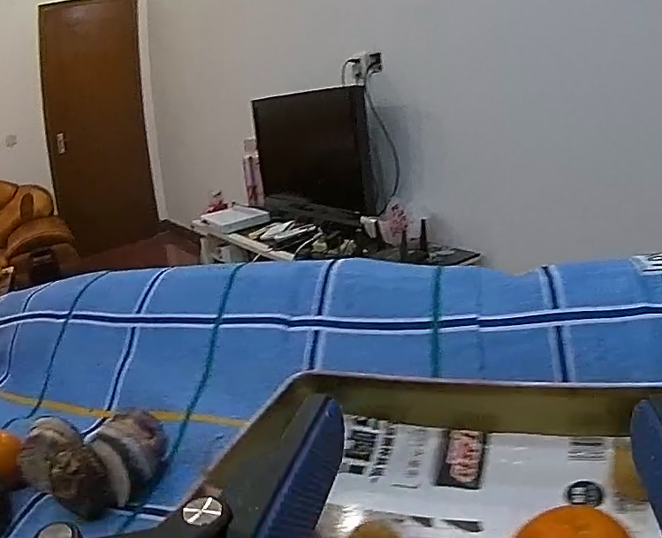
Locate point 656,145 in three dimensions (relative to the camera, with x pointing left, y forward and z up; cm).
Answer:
(-73.4, 106.3, 29.3)

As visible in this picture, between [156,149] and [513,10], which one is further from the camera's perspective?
[156,149]

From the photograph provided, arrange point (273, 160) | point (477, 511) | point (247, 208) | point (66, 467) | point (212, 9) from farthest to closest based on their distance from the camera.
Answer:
point (212, 9) > point (247, 208) > point (273, 160) > point (66, 467) > point (477, 511)

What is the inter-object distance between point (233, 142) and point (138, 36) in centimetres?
205.8

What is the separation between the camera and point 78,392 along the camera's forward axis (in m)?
0.383

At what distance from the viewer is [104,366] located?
393 mm

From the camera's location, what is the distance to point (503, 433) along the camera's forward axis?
25.7 cm

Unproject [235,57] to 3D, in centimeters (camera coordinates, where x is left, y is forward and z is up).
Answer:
(56.5, 275.8, 111.0)

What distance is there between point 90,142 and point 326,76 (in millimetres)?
2871

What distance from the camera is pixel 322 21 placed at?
2035 mm

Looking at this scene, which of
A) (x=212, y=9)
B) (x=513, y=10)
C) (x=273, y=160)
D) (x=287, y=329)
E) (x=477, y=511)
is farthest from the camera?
(x=212, y=9)

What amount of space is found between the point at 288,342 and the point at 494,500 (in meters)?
0.175

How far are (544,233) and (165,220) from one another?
12.367ft

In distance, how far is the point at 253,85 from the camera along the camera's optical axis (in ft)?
8.661

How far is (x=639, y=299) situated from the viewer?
294 millimetres

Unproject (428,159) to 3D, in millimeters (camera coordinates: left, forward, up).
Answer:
(-309, 1723, 357)

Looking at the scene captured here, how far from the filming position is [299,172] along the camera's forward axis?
2.139 m

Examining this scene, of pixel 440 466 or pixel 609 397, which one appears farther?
pixel 440 466

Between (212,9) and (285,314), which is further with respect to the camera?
(212,9)

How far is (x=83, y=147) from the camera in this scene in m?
4.097

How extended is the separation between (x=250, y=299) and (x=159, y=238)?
4.324m

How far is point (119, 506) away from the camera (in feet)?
0.866

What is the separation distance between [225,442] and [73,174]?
14.488 feet
